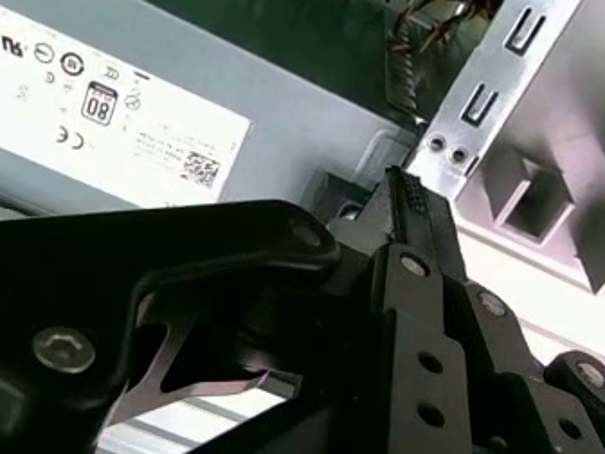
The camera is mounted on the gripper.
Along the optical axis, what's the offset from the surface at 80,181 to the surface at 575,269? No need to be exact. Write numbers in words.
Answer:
Eighteen centimetres
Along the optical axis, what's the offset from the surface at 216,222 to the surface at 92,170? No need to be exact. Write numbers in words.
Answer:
Eleven centimetres
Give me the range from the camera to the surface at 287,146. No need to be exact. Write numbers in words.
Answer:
Twenty-one centimetres
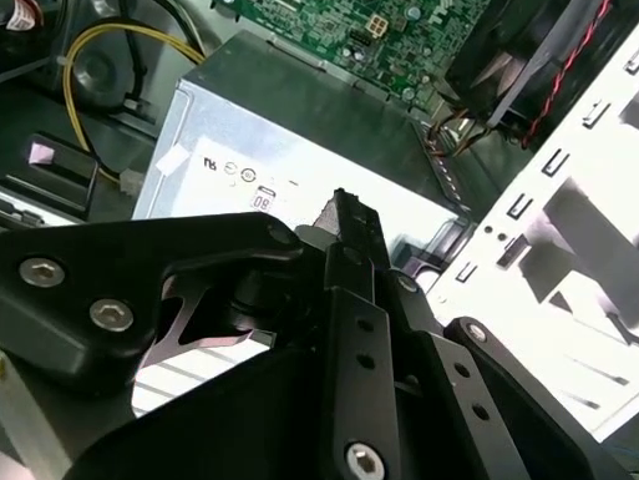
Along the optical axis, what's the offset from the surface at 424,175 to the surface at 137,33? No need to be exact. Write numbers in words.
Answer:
Eight centimetres
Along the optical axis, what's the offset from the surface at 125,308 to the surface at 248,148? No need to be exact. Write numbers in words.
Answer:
Thirteen centimetres
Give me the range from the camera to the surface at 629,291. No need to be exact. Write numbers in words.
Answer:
Twenty-nine centimetres
